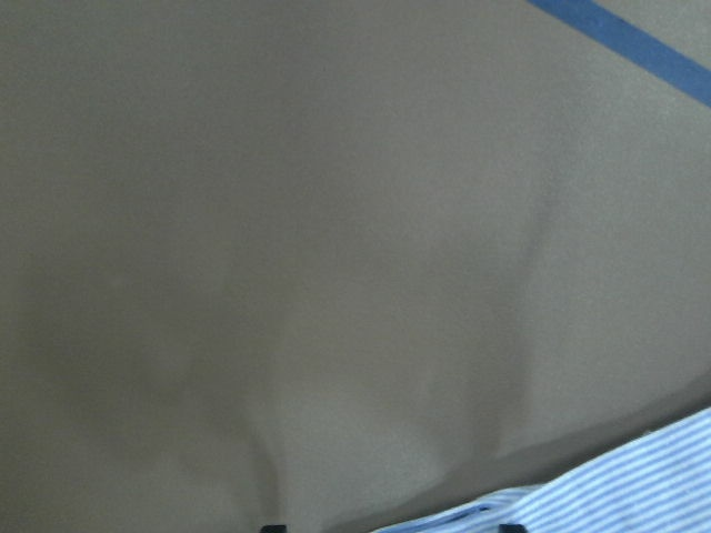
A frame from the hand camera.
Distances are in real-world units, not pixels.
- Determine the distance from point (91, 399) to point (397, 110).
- Just about 12.8 cm.
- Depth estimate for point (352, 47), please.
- The depth is 15.6 cm.
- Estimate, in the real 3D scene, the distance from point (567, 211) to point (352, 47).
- Close to 8.3 cm.
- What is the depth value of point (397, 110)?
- Maybe 15.7 cm.
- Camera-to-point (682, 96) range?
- That's 16.0 cm.
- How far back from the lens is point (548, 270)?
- 16.2 cm, roughly.
